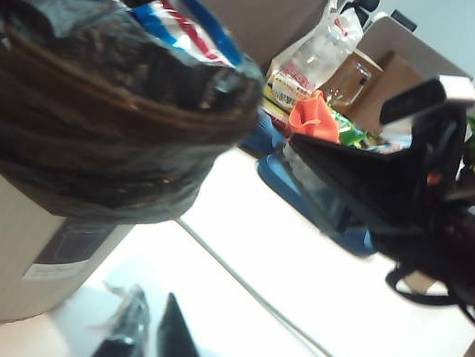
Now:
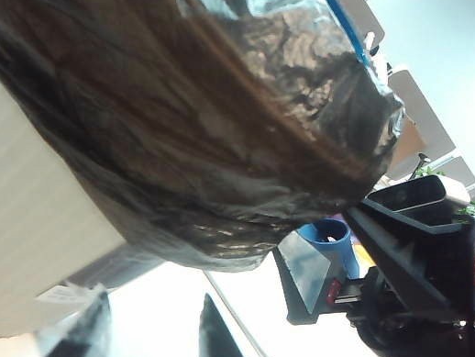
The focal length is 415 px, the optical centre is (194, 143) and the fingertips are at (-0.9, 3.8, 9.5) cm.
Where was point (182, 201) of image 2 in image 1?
[72, 173]
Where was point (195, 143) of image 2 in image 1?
[60, 130]
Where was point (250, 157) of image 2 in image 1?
[98, 130]
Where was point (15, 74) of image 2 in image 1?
out of view
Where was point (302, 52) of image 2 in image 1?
[108, 52]
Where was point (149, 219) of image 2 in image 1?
[55, 192]
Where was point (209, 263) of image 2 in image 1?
[125, 217]
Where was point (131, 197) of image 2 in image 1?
[38, 179]
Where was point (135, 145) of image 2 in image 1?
[24, 142]
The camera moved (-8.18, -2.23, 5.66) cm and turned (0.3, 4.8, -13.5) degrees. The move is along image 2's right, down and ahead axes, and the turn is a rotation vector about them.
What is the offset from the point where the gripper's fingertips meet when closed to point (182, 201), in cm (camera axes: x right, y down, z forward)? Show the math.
Same point in image 1: (72, 173)
Lens distortion: small
With the camera's turn undone = (72, 173) rotated by (-0.3, -4.8, 13.5) degrees = (29, 142)
Disparity in x = 29 − 182 = -153 px
Pixels from centre = 29 − 194 = -165 px
Depth = (focal length × move right − pixels from centre × move ahead) ÷ disparity = (415 × (-8.18) − (-165) × 5.66) ÷ (-153) = (-3394.7 − (-933.9)) ÷ (-153) = -2460.8 ÷ (-153) = 16.1 cm
Right of the camera = (x − centre x) × depth ÷ focal length = (182 − 194) × 16.1 ÷ 415 = -0.5 cm
Down from the camera = (y − centre y) × depth ÷ focal length = (201 − 143) × 16.1 ÷ 415 = 2.3 cm
From the fingertips = (right, down, depth) − fingertips = (-0.5, 2.3, 16.1) − (-0.9, 3.8, 9.5) = (0.4, -1.5, 6.6) cm
Between the fingers? no
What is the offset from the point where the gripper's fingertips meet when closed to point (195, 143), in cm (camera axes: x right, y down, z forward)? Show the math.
Same point in image 1: (60, 130)
Lens distortion: small
With the camera's turn undone = (60, 130) rotated by (-0.3, -4.8, 13.5) degrees = (28, 96)
Disparity in x = 28 − 195 = -167 px
Pixels from centre = 28 − 194 = -166 px
Depth = (focal length × move right − pixels from centre × move ahead) ÷ disparity = (415 × (-8.18) − (-166) × 5.66) ÷ (-167) = (-3394.7 − (-939.56)) ÷ (-167) = -2455.14 ÷ (-167) = 14.7 cm
Right of the camera = (x − centre x) × depth ÷ focal length = (195 − 194) × 14.7 ÷ 415 = 0.0 cm
Down from the camera = (y − centre y) × depth ÷ focal length = (143 − 143) × 14.7 ÷ 415 = 0.0 cm
From the fingertips = (right, down, depth) − fingertips = (0.0, 0.0, 14.7) − (-0.9, 3.8, 9.5) = (0.9, -3.8, 5.2) cm
Between the fingers? no
